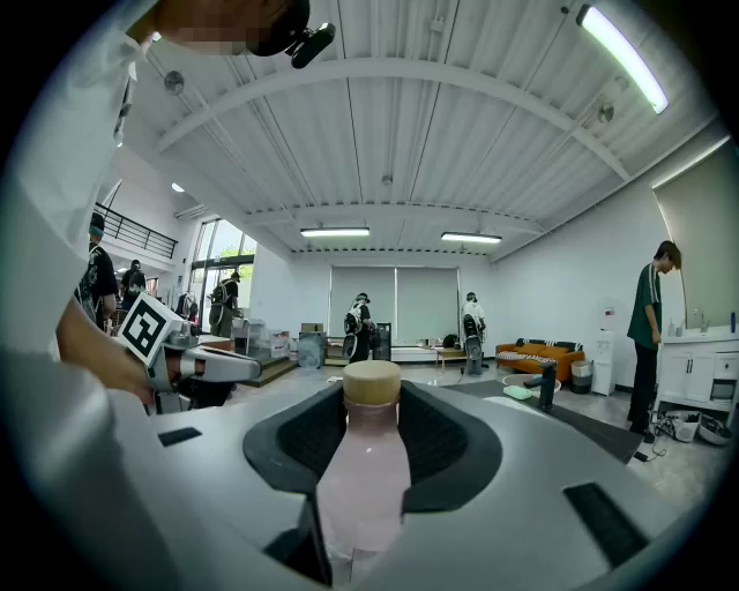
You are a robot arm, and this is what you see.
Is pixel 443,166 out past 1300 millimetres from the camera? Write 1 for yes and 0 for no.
1
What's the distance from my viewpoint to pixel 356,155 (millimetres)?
It's roughly 1696 millimetres from the lens.
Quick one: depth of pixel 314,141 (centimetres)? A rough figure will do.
Close to 147 centimetres.
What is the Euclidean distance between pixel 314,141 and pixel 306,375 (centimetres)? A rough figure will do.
~379 centimetres
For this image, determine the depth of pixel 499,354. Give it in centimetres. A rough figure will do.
I'd say 326 centimetres.
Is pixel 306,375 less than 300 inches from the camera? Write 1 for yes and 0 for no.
1
